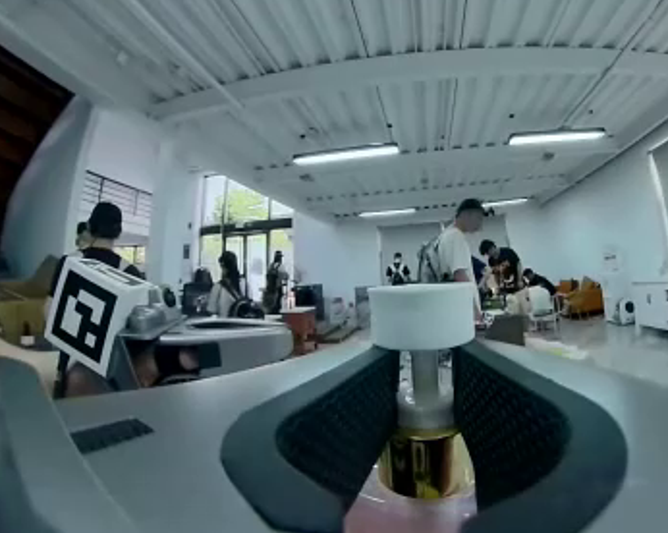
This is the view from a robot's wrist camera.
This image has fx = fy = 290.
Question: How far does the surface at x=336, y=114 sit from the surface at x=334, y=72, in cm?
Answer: 82.7 cm

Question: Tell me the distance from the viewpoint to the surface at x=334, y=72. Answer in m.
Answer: 1.956 m

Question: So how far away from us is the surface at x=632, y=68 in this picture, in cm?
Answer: 116.3 cm

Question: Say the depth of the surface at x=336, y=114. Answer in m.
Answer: 2.779 m

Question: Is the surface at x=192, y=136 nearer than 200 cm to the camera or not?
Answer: no

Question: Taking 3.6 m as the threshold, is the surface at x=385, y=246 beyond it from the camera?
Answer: yes

